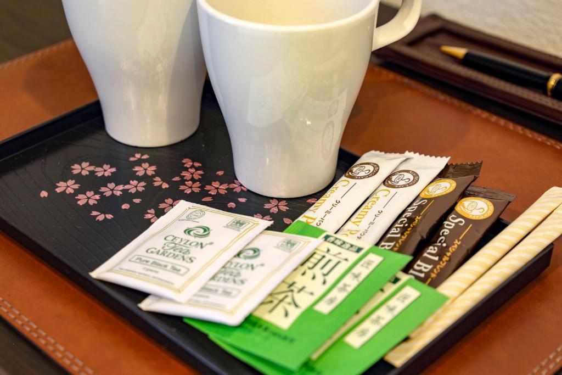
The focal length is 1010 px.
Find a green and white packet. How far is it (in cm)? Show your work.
Position in the image: (312, 300)
Edges: (237, 347), (391, 251)
Size in the image = sqrt((391 - 237)^2 + (347 - 251)^2) = 181 px
Actual size ≈ 7.3 cm
Depth = focal length * actual size / size in the image = 1010 * 7.3 / 181 = 40.7 cm
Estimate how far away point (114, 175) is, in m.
0.51
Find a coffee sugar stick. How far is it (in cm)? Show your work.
Position in the image: (350, 190)
Edges: (312, 225), (403, 154)
Size in the image = sqrt((403 - 312)^2 + (225 - 154)^2) = 115 px
Actual size ≈ 5.5 cm
Depth = focal length * actual size / size in the image = 1010 * 5.5 / 115 = 48.3 cm
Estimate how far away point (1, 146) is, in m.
0.52
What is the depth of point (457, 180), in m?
0.47
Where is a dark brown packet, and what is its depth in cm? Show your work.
Position in the image: (458, 234)
Edges: (419, 279), (497, 190)
Size in the image = sqrt((497 - 419)^2 + (279 - 190)^2) = 118 px
Actual size ≈ 5.2 cm
Depth = focal length * actual size / size in the image = 1010 * 5.2 / 118 = 44.5 cm
